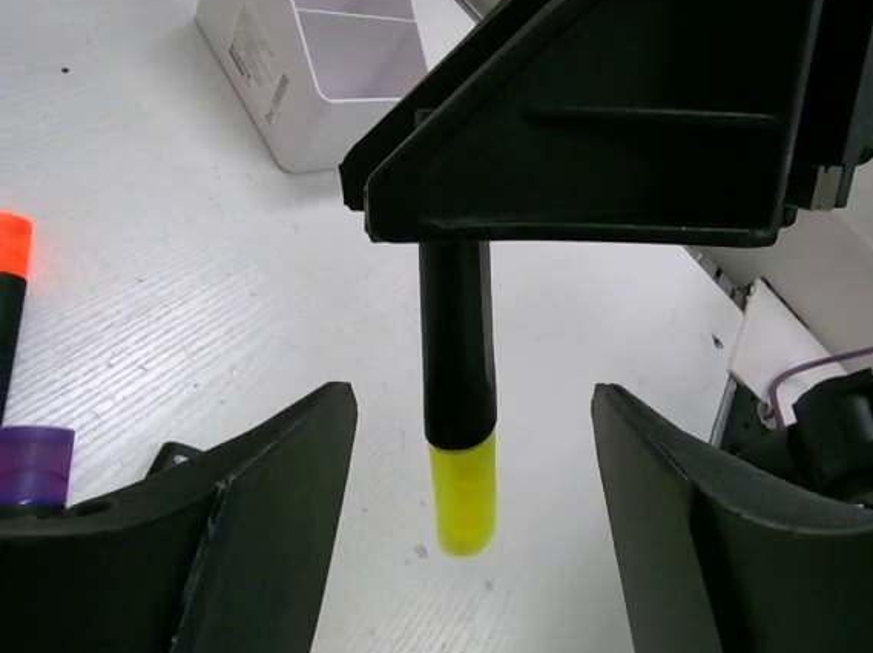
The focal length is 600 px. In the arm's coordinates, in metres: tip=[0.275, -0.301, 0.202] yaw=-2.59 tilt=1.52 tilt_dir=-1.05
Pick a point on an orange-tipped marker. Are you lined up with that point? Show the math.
Orange-tipped marker: at (16, 229)
Where the gripper would land if lowered vertically: (471, 394)
Gap right in the picture ≈ -0.146 m
Gap up in the picture ≈ 0.123 m
Picture right, in the arm's axes = (cos(yaw), sin(yaw)) = (cos(-2.59), sin(-2.59)) = (-0.852, -0.524)
Picture up, in the arm's axes = (-sin(yaw), cos(yaw)) = (0.524, -0.852)
Move = gap right × picture right + gap up × picture up = -0.146 × (-0.852, -0.524) + 0.123 × (0.524, -0.852) = (0.189, -0.028) m
New position = tip + move = (0.275, -0.301) + (0.189, -0.028) = (0.464, -0.329) m
Length of the move = √(0.189² + (-0.028)²) = 0.191 m
Lined up (within 0.02 m)? 0.191 ≥ 0.02, so no
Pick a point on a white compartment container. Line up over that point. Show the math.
White compartment container: at (312, 32)
Where the gripper would land if lowered vertically: (471, 394)
Gap right in the picture ≈ -0.057 m
Gap up in the picture ≈ 0.276 m
Picture right, in the arm's axes = (cos(yaw), sin(yaw)) = (cos(-2.59), sin(-2.59)) = (-0.852, -0.524)
Picture up, in the arm's axes = (-sin(yaw), cos(yaw)) = (0.524, -0.852)
Move = gap right × picture right + gap up × picture up = -0.057 × (-0.852, -0.524) + 0.276 × (0.524, -0.852) = (0.193, -0.205) m
New position = tip + move = (0.275, -0.301) + (0.193, -0.205) = (0.468, -0.506) m
Length of the move = √(0.193² + (-0.205)²) = 0.282 m
Lined up to begin with (within 0.02 m)? 0.282 ≥ 0.02, so no
